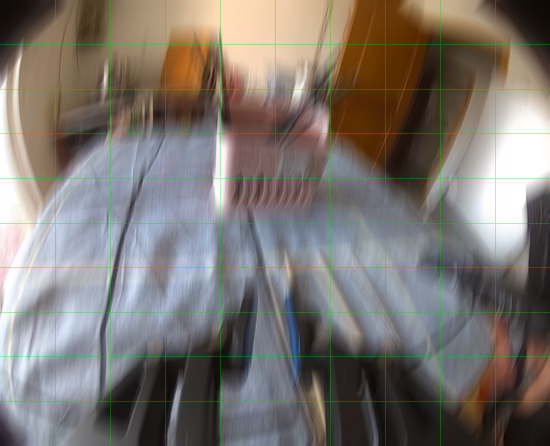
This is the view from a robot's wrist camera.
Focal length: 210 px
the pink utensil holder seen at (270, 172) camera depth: 25.3 centimeters
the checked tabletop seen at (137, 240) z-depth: 21.0 centimeters
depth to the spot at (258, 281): 21.0 centimeters
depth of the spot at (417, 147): 264.0 centimeters
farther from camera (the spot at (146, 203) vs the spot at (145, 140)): The spot at (145, 140)
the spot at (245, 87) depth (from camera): 121.8 centimeters
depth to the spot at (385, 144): 154.6 centimeters
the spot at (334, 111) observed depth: 124.3 centimeters
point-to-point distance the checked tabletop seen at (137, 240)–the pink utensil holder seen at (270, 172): 18.1 centimeters
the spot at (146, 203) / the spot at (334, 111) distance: 144.4 centimeters
